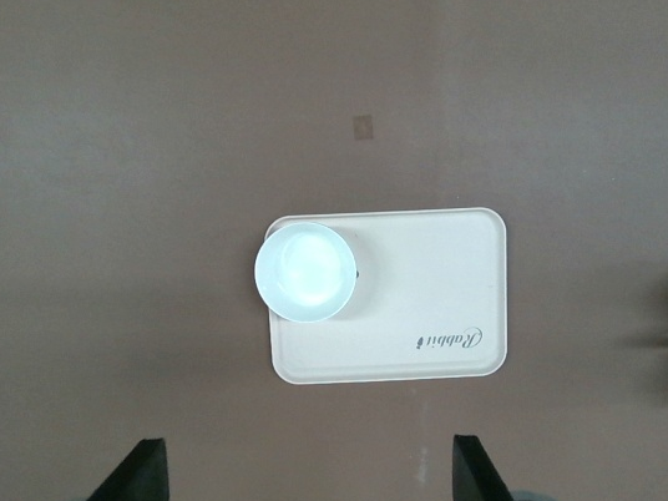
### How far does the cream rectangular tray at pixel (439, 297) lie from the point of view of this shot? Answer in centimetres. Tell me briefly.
Roughly 62.1 centimetres from the viewpoint.

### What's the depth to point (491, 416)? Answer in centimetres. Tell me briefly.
Somewhere near 63.5 centimetres.

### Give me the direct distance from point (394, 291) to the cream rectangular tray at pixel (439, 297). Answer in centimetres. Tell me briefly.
Straight line: 5.9 centimetres.

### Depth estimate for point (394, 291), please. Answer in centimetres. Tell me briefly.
That's 62.1 centimetres.

